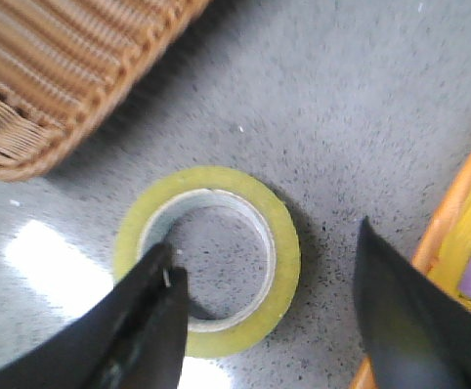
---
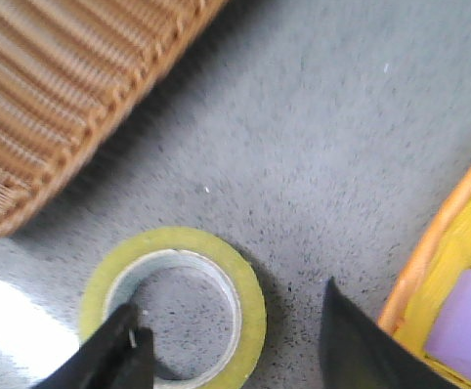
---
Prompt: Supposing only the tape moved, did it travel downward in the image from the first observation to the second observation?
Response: yes

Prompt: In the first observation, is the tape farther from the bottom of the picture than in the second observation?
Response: yes

